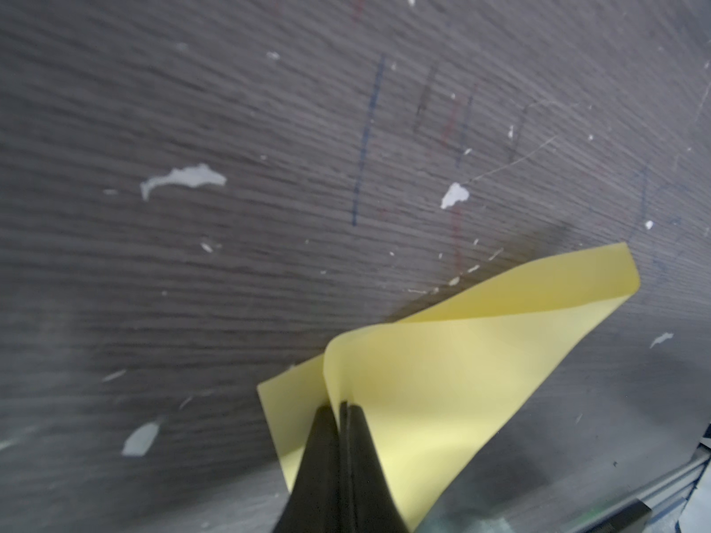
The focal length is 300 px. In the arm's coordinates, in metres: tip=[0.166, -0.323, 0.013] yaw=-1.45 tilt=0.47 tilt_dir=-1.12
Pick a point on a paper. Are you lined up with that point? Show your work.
Paper: at (452, 369)
Going straight down, the gripper lands at: (330, 419)
Error right in the picture ≈ 0.050 m
Error up in the picture ≈ 0.003 m
Picture right, in the arm's axes = (cos(yaw), sin(yaw)) = (cos(-1.45), sin(-1.45)) = (0.121, -0.993)
Picture up, in the arm's axes = (-sin(yaw), cos(yaw)) = (0.993, 0.121)
Move = error right × picture right + error up × picture up = 0.050 × (0.121, -0.993) + 0.003 × (0.993, 0.121) = (0.009, -0.049) m
Goal = tip + move = (0.166, -0.323) + (0.009, -0.049) = (0.175, -0.372) m
Length of the move = √(0.009² + (-0.049)²) = 0.050 m
Lined up (within 0.02 m)? 0.050 ≥ 0.02, so no
